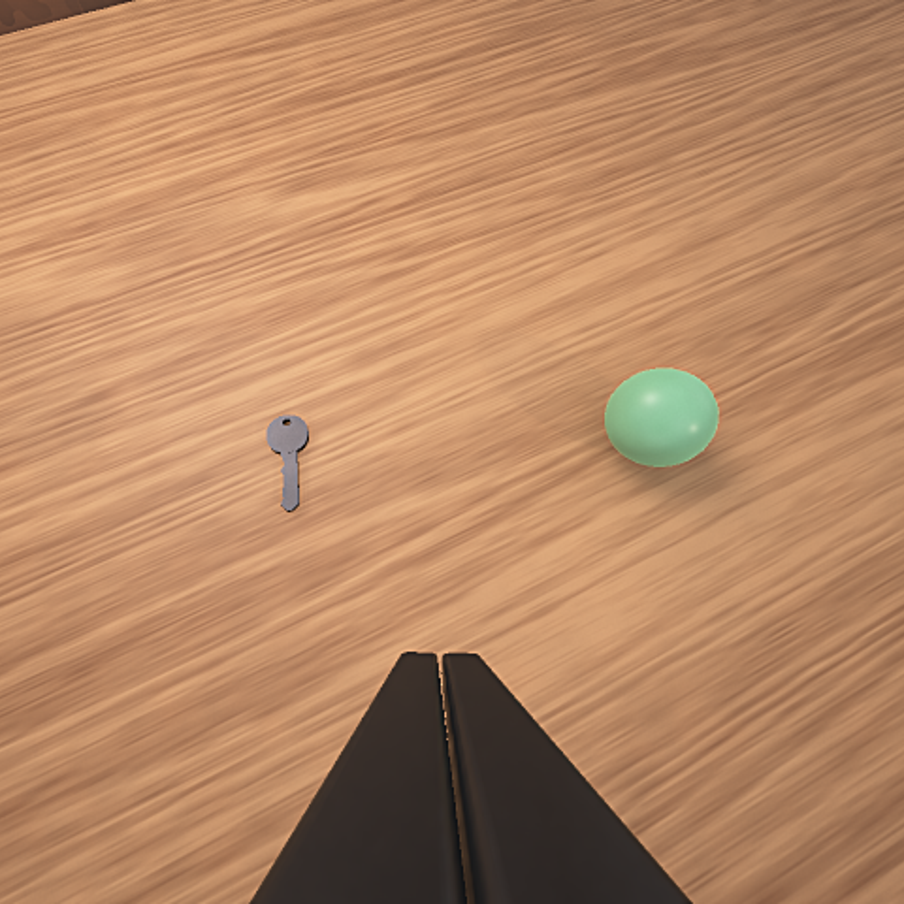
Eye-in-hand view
**What is the remaining forward travel for the fingers to reach the key near (x=289, y=451) in cm? Number only.**
12.5

**Along the direction of approach, how far does pixel (x=739, y=87) lie ahead of the tips in cm? Number only.**
31.6

**Is the ball near (x=661, y=417) at a distance of less than 6 cm from the tips of the gripper fingers? True or false?**
False

**Quick check: pixel (x=784, y=714) or pixel (x=319, y=193), which is closer to the claw?**
pixel (x=784, y=714)

**In the robot's wrist image, does the tool tip move up or down to aim at pixel (x=739, y=87)?**
up

**gripper has to go left to reach the key near (x=289, y=451)? True or false?**
True

